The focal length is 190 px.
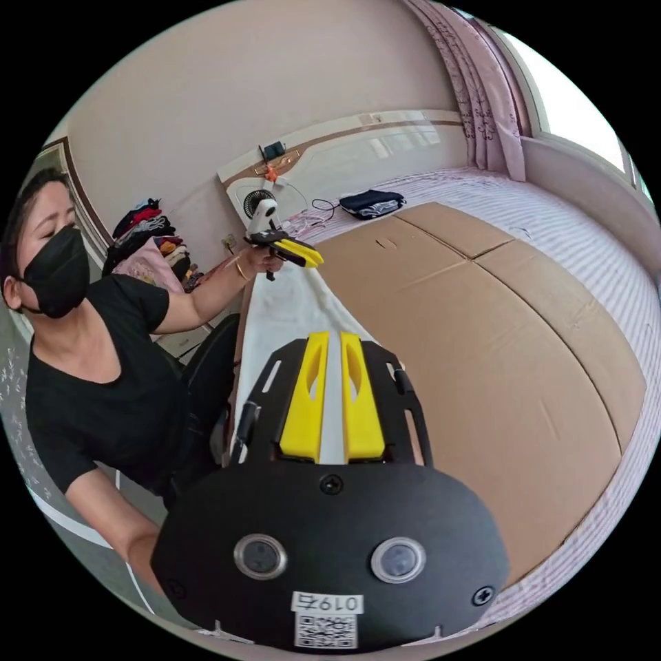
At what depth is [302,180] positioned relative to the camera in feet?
4.72

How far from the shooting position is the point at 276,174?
53.33 inches

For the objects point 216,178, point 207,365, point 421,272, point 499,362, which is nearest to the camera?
point 499,362

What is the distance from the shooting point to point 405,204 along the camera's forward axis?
3.642ft

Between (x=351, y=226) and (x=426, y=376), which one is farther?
(x=351, y=226)

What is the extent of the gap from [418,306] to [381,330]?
0.466 feet

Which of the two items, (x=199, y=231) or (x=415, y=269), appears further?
(x=199, y=231)

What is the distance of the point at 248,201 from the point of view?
46.58 inches

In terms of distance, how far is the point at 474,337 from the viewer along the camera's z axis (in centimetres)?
41.9

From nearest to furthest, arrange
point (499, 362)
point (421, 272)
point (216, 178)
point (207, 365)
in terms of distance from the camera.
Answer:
point (499, 362) → point (421, 272) → point (207, 365) → point (216, 178)

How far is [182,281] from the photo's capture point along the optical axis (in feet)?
5.34

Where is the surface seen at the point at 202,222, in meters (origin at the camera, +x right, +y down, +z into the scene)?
(-1.441, -1.312, 1.704)

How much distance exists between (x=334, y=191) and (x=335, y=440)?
1997 mm

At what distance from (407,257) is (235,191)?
5.761ft

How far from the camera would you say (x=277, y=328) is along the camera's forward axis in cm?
68.7

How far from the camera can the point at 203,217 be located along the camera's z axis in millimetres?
1675

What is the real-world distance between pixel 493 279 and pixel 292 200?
1751 millimetres

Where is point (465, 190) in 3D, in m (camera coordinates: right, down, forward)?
(1.098, -1.180, 1.056)

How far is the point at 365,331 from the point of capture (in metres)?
0.52

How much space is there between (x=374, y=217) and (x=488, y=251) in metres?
0.81

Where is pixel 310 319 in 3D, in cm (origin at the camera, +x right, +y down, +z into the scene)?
(-6.3, -6.0, 64.5)

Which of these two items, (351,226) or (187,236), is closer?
(351,226)

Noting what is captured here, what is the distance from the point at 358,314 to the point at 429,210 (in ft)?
3.09
